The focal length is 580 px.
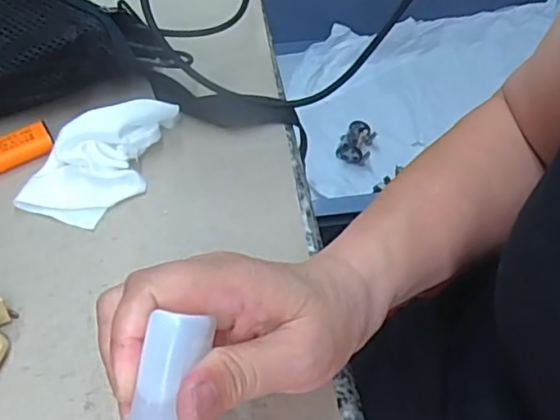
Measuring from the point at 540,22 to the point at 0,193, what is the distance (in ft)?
2.432

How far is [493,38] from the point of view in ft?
2.679

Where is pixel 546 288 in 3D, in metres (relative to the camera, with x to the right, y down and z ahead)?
(0.104, 0.030, 0.229)

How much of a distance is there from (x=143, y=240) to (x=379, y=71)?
22.02 inches

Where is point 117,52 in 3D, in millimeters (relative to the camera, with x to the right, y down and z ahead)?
(-109, -106, 387)

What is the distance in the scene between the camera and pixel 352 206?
0.547 metres

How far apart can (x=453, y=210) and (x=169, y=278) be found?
0.171m

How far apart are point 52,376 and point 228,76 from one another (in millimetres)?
242

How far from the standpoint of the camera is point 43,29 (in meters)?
0.374

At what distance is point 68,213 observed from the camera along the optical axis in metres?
0.361

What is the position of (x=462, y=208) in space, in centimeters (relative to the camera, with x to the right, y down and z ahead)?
(10.1, -0.1, 32.3)

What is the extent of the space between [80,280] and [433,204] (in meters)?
0.201

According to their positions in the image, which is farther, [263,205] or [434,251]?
[263,205]

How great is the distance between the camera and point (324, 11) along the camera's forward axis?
820 millimetres

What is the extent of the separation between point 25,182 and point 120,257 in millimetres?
87

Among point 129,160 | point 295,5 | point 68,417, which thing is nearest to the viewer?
point 68,417

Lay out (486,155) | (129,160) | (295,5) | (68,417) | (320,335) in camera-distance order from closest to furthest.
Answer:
(320,335) → (68,417) → (486,155) → (129,160) → (295,5)

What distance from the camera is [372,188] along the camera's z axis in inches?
27.01

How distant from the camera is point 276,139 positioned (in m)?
0.395

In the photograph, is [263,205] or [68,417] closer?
[68,417]

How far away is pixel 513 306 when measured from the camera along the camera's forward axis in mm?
255

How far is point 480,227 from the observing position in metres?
0.327

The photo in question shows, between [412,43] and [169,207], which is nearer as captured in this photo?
[169,207]
